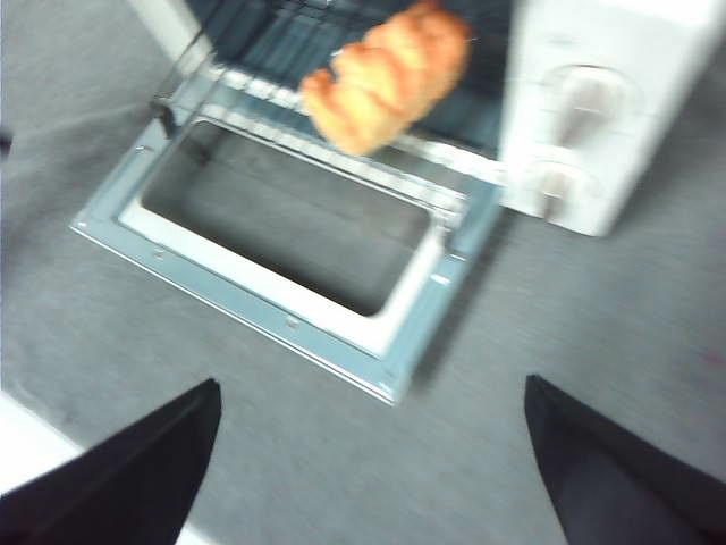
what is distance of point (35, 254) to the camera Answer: It's about 45.2 centimetres away.
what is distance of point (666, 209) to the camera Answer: It's about 36.6 centimetres away.
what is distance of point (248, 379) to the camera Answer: It's about 37.4 centimetres away.
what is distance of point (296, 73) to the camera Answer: It's about 42.1 centimetres away.
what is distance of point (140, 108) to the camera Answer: It's about 49.8 centimetres away.
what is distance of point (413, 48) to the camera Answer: It's about 30.1 centimetres away.
